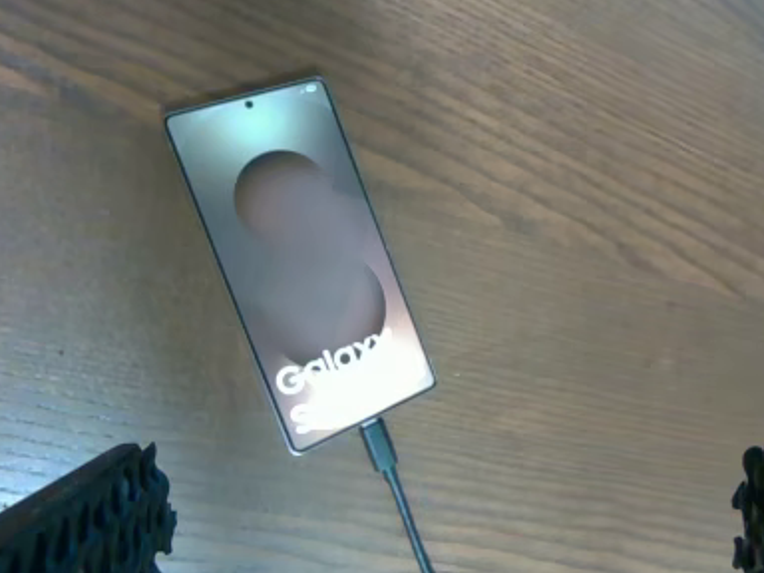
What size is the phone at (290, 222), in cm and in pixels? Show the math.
Physical span ≈ 16.2 cm
Endpoints: (242, 95), (366, 420)
Span in pixels = √((366 - 242)² + (420 - 95)²) = 348 px
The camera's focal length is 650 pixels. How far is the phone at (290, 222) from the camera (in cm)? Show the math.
Depth = focal length × physical span / span in pixels = 650 × 16.2 / 348 = 30.3 cm
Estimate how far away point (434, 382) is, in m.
0.332
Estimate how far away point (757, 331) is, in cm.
44.5
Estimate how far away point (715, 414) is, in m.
0.419
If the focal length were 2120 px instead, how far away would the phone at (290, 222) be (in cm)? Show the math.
Depth = focal length × physical span / span in pixels = 2120 × 16.2 / 348 = 98.7 cm
